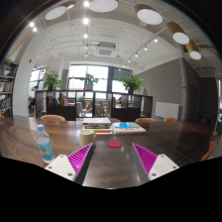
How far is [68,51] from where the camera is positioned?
415.8cm

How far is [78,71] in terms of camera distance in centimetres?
573.4

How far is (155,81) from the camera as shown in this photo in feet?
14.122

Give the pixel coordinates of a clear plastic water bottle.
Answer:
(44, 144)

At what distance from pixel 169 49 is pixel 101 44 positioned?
3210mm

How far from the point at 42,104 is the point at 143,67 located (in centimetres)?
631.0

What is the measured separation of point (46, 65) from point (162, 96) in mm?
7807

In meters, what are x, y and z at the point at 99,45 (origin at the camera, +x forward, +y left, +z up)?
(2.748, 0.477, 2.673)

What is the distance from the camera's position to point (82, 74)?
5834 millimetres

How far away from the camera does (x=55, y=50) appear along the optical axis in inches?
139.58

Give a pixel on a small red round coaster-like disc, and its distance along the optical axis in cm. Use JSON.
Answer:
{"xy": [115, 145], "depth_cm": 49.9}

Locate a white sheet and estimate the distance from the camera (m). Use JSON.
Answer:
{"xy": [128, 128], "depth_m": 0.756}

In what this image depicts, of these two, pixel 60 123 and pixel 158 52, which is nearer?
pixel 60 123

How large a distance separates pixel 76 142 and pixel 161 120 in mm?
4228

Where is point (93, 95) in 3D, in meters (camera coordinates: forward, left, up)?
(1.714, 0.357, 0.305)

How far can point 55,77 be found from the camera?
162.6 cm

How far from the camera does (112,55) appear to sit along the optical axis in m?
3.460

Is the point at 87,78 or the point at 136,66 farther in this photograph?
the point at 136,66

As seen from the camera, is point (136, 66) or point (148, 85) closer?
point (148, 85)

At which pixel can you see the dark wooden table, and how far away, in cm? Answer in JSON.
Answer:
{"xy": [109, 166], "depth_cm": 30.7}

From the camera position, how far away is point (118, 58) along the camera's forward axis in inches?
222.97
